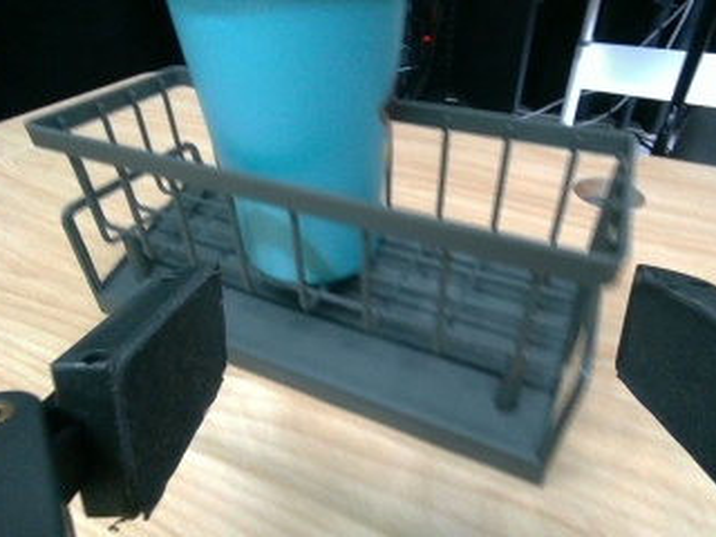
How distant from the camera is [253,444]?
0.198 meters

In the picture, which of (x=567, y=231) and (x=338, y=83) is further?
(x=567, y=231)

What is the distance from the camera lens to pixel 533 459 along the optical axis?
0.174 m

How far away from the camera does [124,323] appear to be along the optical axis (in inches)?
2.81

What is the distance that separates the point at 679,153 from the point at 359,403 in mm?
813

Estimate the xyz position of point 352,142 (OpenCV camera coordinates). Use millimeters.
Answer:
(-2, -44, 168)

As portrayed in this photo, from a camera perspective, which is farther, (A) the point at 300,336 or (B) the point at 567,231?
(B) the point at 567,231

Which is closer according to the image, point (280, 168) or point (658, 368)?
point (658, 368)

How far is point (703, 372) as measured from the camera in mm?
72

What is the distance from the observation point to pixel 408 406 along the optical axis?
7.57 inches

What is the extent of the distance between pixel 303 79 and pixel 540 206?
24.2cm

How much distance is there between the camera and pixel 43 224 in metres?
0.334

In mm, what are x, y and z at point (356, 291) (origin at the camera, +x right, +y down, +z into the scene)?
(0, 11, 228)

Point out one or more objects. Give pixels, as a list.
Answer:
- wire basket (558, 258)

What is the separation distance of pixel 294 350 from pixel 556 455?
0.380 ft

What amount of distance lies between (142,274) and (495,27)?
1.735 metres

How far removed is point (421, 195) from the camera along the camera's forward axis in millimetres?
358

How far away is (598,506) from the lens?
173mm
